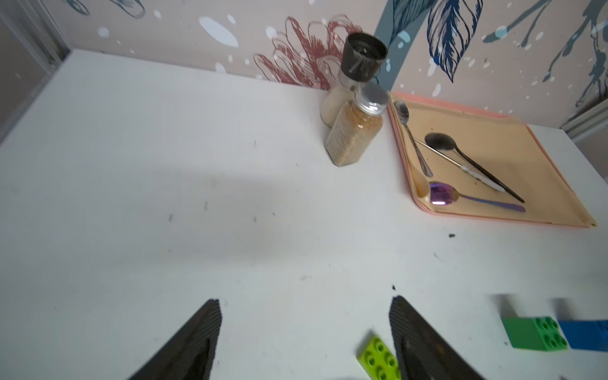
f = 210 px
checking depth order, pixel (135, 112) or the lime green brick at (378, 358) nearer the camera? the lime green brick at (378, 358)
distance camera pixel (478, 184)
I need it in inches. 15.4 inches
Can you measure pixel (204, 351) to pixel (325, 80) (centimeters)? 47.0 centimeters
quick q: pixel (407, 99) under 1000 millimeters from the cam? yes
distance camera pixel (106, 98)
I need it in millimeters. 314 millimeters
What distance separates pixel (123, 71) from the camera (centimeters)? 34.5 centimeters
